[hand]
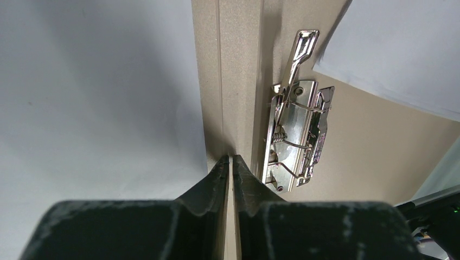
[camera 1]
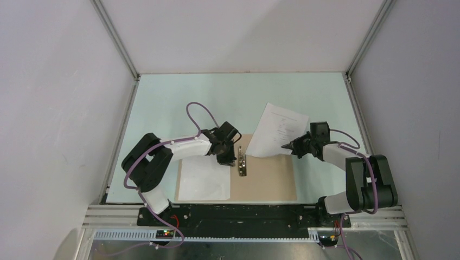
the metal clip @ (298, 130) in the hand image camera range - 134mm
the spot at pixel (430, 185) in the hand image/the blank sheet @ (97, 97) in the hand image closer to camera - the blank sheet @ (97, 97) in the hand image
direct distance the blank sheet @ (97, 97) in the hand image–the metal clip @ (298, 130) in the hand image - 103mm
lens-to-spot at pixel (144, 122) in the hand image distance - 110mm
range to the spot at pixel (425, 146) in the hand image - 224mm
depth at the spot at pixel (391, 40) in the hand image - 127mm
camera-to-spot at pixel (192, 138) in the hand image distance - 124mm
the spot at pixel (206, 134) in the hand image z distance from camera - 126mm
